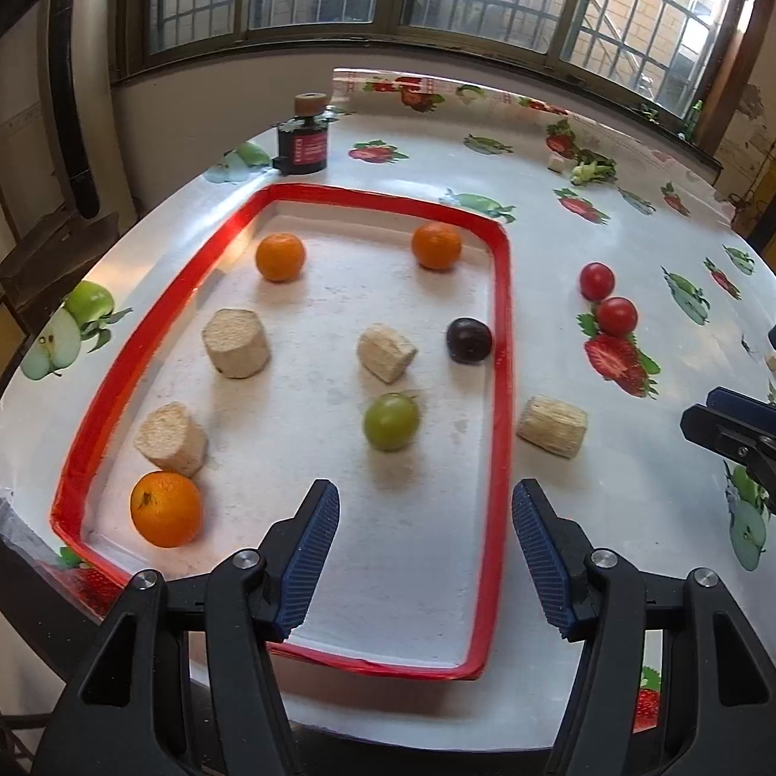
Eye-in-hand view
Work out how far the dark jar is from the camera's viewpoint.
12.0 in
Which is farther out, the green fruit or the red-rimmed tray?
the red-rimmed tray
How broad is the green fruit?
1.1 in
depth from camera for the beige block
7.1 in
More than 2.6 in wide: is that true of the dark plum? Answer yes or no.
no
